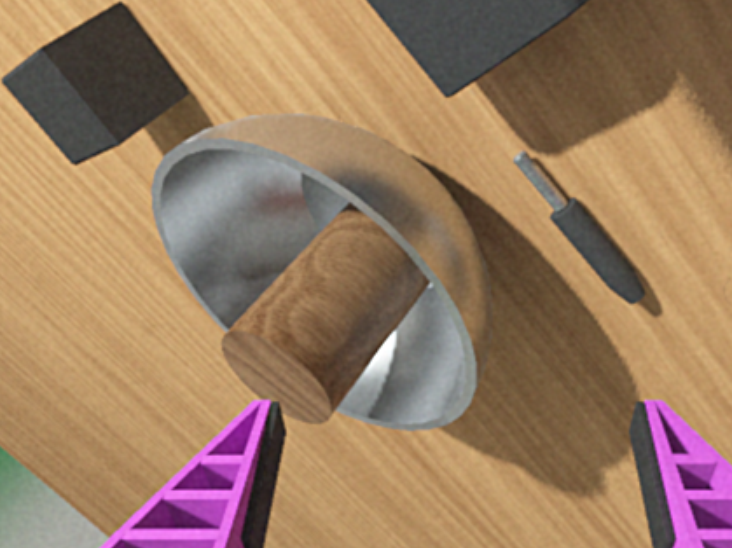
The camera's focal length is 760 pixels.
- I want to know how far the plug seen at (584, 234) is from the camera. In cm, please. Return JSON.
- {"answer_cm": 18.5}
- Who is nearer to the camera, the block seen at (96, 84) or the cylinder seen at (325, 318)? Return JSON.
- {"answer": "cylinder"}
- If I'm looking through this camera, how far away is the spot at pixel (432, 189), in cm? Return JSON.
- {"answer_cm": 18.5}
- Checking: how far is the spot at pixel (56, 379) from my camera right now, in cm? Return JSON.
- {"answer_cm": 57.5}
